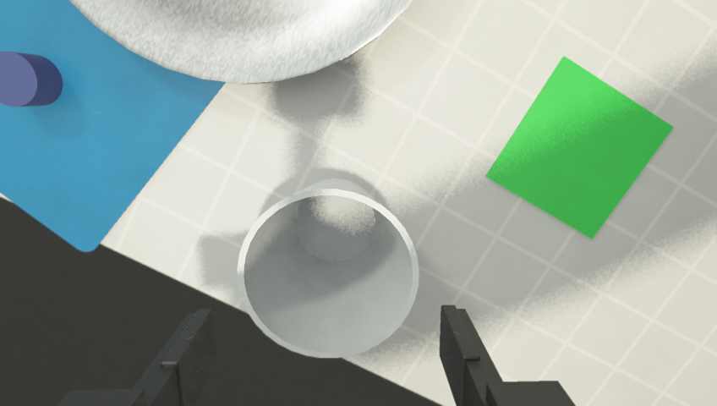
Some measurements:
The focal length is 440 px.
Pixel (374,379) and the cylinder located at (28,79): distance? Reply in plain English.
Answer:
Looks like 0.943 metres.
What's nearer the camera in this picture, pixel (373,382) or the tile located at (578,148)? Reply in plain English.
Answer:
That's the tile located at (578,148).
Is the cup located at (328,271) out past 0.7 metres from the camera?
Answer:
no
Compare pixel (236,379) with the cylinder located at (28,79): which one is closer to the camera? Reply in plain English.
Answer:
The cylinder located at (28,79), I think.
